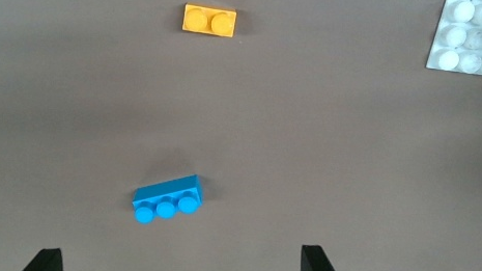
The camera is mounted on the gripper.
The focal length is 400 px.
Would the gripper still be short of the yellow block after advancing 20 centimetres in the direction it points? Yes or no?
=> Yes
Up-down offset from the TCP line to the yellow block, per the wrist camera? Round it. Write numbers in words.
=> Thirteen centimetres up
